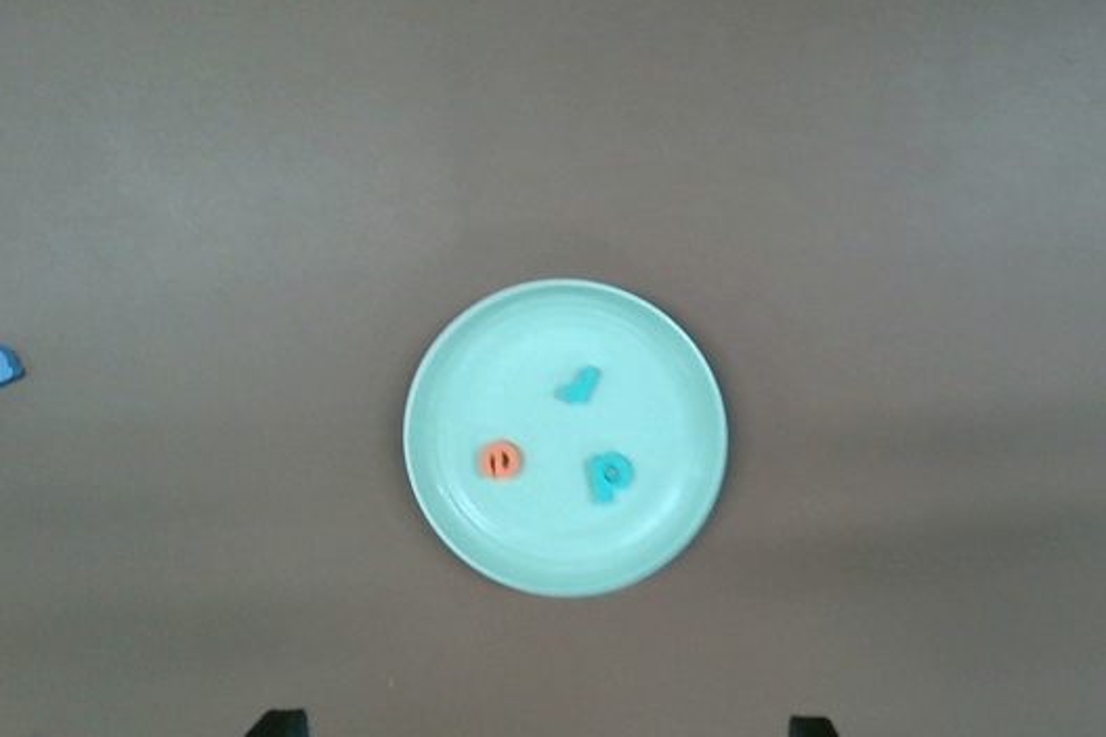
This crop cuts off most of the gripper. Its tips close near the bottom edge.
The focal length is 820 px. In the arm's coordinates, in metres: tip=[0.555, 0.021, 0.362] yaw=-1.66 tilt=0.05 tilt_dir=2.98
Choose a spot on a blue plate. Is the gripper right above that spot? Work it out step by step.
Blue plate: at (565, 414)
Spot straight below the gripper: (589, 438)
Offset right in the image ≈ -0.014 m
Offset up in the image ≈ 0.016 m
Image right, in the arm's axes = (cos(yaw), sin(yaw)) = (cos(-1.66), sin(-1.66)) = (-0.089, -0.996)
Image up, in the arm's axes = (-sin(yaw), cos(yaw)) = (0.996, -0.089)
Move = offset right × image right + offset up × image up = -0.014 × (-0.089, -0.996) + 0.016 × (0.996, -0.089) = (0.017, 0.013) m
Goal = tip + move = (0.555, 0.021) + (0.017, 0.013) = (0.572, 0.034) m
Distance to move = √(0.017² + 0.013²) = 0.021 m
Lined up (within 0.02 m)? 0.021 ≥ 0.02, so no
